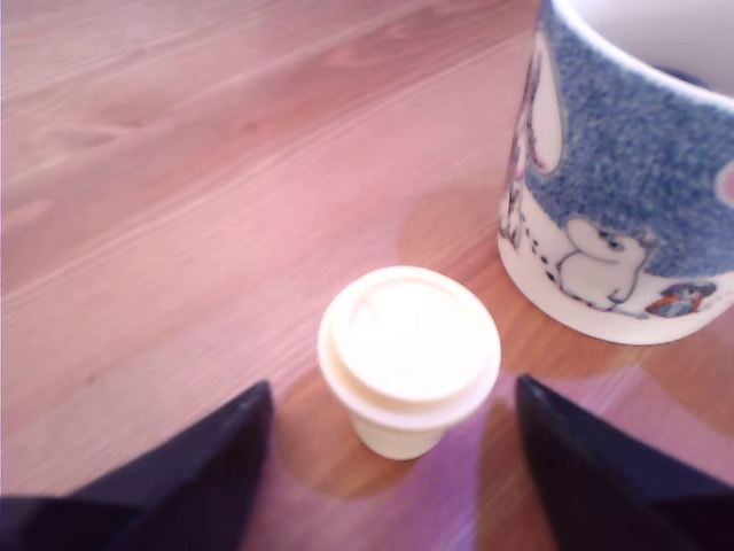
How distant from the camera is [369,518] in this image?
12.0 centimetres

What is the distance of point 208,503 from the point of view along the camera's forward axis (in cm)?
9.2

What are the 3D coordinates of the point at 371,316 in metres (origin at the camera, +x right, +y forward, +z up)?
(0.000, 0.104, -0.007)

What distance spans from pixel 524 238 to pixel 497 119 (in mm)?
85

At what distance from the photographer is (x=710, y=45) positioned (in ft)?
0.460

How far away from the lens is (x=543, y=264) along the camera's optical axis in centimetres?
14.0

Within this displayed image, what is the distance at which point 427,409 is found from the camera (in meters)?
0.096

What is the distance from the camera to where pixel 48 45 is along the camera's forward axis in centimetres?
23.8

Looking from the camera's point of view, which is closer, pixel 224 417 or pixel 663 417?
pixel 224 417

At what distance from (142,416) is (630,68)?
5.27 inches

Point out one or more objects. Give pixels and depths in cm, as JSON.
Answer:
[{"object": "cream-yellow capsule", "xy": [408, 356], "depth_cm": 10.0}, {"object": "coffee cup", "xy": [625, 196], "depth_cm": 10.7}]

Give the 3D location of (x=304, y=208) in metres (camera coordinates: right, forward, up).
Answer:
(-0.023, 0.179, 0.025)

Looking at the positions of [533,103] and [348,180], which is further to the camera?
[348,180]

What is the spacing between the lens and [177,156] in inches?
7.62

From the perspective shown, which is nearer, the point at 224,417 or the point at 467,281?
the point at 224,417

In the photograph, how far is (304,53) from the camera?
0.236 metres

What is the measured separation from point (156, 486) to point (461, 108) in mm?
182

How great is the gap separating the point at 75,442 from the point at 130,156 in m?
0.108
